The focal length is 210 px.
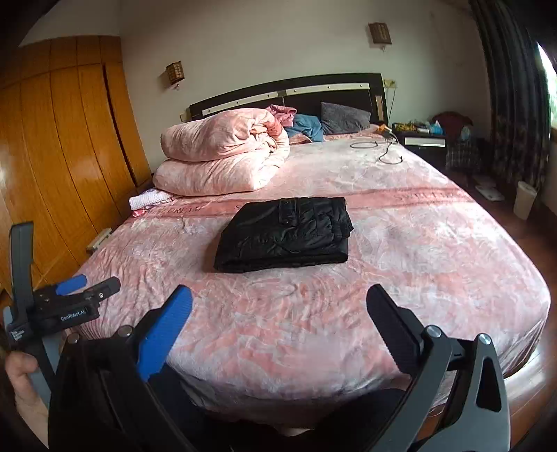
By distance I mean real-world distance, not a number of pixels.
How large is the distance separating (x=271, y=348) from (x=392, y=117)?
2.231 meters

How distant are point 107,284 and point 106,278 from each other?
0.598m

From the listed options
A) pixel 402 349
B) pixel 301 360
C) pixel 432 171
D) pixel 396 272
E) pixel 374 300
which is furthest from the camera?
pixel 432 171

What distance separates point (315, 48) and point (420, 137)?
1271 mm

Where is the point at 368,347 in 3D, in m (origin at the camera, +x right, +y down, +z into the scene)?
(0.141, 0.190, 0.279)

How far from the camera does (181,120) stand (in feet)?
6.547

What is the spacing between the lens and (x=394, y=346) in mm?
76

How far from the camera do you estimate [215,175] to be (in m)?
0.903

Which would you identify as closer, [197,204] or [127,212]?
[197,204]

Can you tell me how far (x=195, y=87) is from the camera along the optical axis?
1.778 m

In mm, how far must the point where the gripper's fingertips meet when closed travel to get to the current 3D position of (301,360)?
235

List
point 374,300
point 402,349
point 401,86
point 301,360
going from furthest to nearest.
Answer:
point 401,86 > point 301,360 > point 374,300 > point 402,349

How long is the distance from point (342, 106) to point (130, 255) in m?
1.907

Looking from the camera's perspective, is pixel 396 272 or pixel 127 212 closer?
pixel 396 272

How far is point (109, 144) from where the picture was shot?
5.400ft

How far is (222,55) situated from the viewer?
1575 mm

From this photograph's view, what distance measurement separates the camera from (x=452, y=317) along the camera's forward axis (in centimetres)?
26.6

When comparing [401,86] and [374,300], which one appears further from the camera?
[401,86]

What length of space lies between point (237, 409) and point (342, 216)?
0.529 meters

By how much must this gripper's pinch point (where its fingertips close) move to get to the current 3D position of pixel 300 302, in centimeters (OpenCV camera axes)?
(4.0, 11.0, 27.0)

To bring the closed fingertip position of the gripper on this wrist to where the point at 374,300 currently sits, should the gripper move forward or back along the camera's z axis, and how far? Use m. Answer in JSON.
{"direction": "back", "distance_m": 0.025}

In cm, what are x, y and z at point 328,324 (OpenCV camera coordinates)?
(8.7, 17.1, 34.2)

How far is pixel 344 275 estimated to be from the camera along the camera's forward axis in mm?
431

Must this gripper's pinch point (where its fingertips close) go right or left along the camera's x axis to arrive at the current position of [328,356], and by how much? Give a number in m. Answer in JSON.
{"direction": "right", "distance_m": 0.075}

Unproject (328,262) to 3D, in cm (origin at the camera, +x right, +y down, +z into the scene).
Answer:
(11.0, 7.9, 46.7)

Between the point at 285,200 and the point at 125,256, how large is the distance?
63.6cm

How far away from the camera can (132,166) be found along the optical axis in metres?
2.028
